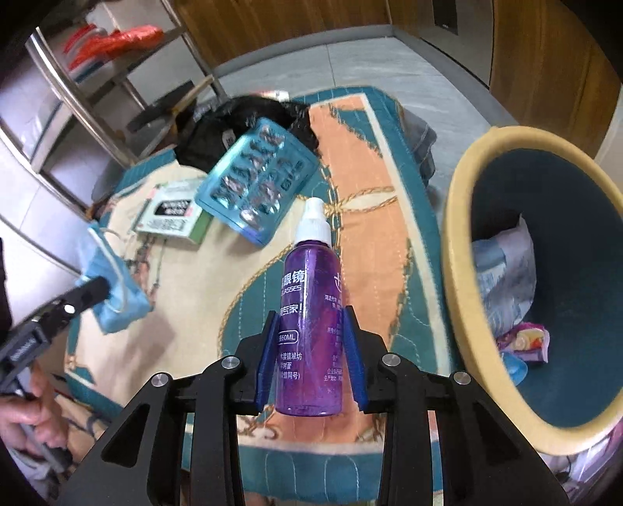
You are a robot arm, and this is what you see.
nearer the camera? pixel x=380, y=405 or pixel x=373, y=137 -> pixel x=380, y=405
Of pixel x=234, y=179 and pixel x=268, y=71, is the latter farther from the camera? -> yes
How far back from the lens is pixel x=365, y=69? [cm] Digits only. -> 75
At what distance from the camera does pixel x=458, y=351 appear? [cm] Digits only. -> 11
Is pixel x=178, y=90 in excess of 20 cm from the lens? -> yes
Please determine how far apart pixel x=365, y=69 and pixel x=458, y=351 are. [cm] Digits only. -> 105
